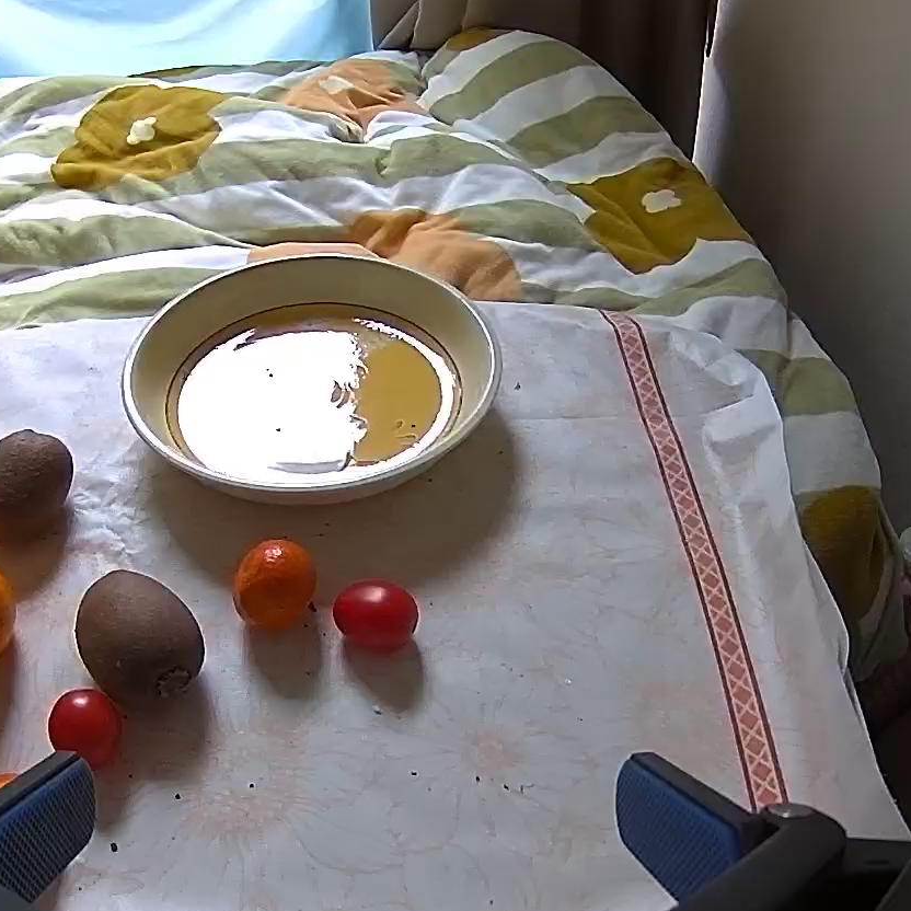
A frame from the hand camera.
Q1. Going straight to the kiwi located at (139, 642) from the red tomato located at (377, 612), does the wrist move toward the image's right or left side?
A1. left

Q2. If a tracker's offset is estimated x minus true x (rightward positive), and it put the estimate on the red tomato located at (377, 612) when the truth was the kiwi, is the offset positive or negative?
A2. positive

